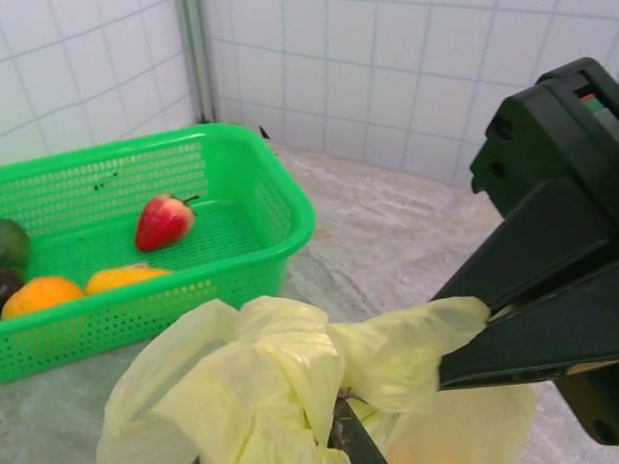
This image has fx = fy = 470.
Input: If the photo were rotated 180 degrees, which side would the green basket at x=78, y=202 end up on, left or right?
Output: Right
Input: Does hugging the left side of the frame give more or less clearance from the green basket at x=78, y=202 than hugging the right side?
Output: Less
